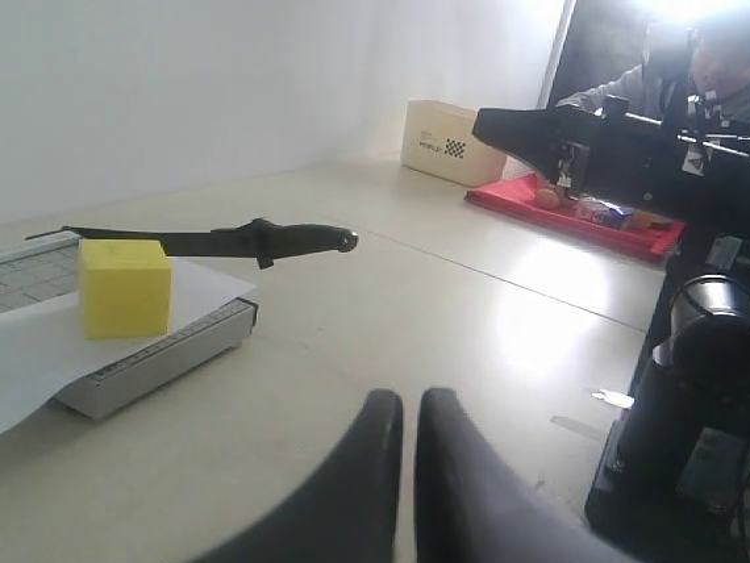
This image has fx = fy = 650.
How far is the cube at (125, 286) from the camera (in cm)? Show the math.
True size ≈ 8.1 cm
Endpoints: (125, 240), (125, 338)
Size in pixels = 338 − 240 = 98 px
Distance = focal length × true size ÷ size in pixels = 650 × 8.1 ÷ 98 = 53.7 cm
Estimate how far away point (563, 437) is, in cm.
57.3
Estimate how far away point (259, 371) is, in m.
0.576
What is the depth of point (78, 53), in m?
0.751
